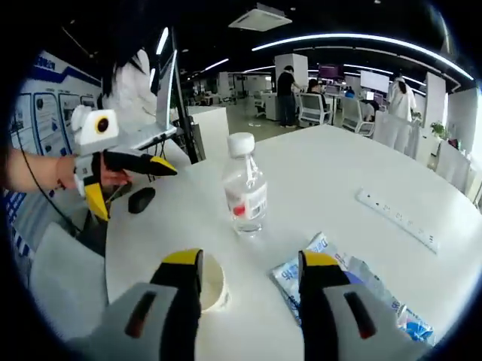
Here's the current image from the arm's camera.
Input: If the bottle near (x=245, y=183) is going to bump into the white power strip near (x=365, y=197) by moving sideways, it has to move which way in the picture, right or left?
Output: right
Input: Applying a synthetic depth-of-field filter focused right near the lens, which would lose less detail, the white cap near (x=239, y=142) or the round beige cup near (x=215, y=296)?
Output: the round beige cup
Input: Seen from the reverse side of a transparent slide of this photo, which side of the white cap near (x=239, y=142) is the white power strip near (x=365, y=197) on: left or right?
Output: left
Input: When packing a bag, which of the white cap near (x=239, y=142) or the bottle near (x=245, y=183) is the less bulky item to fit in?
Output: the white cap
